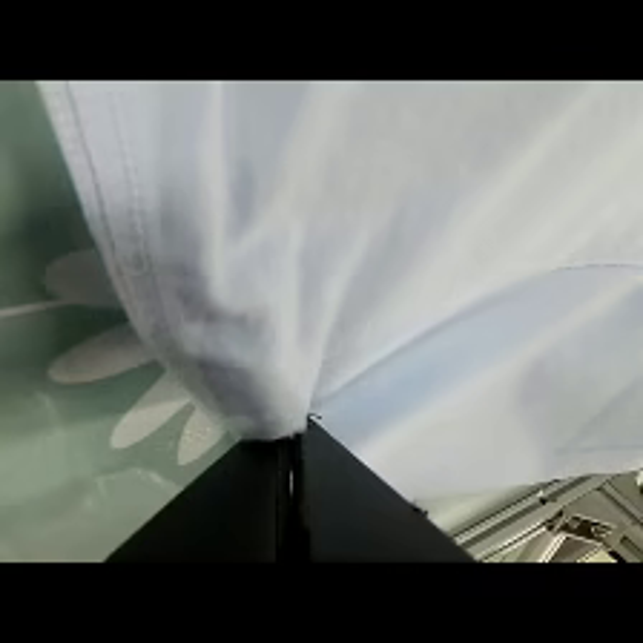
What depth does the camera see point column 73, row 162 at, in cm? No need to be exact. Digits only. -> 11
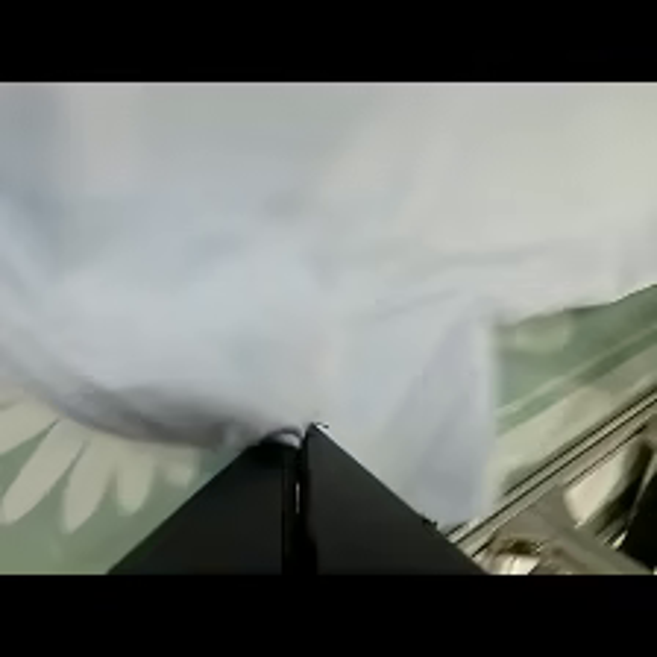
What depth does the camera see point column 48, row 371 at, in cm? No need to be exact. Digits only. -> 19
